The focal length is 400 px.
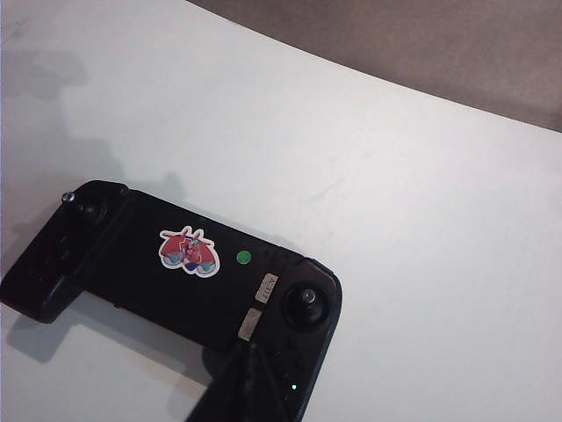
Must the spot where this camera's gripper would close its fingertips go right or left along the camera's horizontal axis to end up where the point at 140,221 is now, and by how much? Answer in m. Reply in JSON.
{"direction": "left", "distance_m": 0.093}

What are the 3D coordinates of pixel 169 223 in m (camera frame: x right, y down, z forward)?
(-0.082, 0.010, 0.280)

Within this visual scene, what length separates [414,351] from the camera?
0.26 metres

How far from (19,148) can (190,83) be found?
16.4cm

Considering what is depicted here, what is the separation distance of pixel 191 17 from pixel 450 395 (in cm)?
38.8

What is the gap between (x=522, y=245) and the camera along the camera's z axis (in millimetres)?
278

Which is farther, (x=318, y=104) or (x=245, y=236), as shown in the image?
(x=318, y=104)

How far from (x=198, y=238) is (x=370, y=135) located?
0.16 m

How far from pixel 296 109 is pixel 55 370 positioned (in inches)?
10.63

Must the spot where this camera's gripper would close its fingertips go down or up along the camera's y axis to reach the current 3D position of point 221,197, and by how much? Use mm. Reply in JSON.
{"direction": "up", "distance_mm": 47}

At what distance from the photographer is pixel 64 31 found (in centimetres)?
40.7

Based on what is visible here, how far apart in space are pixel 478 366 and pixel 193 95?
1.004 feet

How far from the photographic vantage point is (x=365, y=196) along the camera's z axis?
30.6 cm

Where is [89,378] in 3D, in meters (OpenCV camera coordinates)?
(-0.138, 0.118, 0.281)

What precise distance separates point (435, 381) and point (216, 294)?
0.15 m

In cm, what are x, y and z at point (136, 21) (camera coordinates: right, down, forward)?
(-14.9, -18.7, 39.9)

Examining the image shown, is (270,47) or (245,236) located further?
(270,47)

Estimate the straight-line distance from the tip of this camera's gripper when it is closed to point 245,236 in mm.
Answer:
178

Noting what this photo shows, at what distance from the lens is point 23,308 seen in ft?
0.83

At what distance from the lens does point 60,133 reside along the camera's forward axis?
36.0cm

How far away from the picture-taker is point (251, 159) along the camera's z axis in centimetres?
32.9

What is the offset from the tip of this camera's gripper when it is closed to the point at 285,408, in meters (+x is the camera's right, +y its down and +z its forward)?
(0.009, 0.069, 0.119)

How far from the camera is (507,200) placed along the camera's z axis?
291 mm

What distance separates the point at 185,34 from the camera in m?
0.39

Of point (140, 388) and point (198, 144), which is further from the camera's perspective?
point (198, 144)
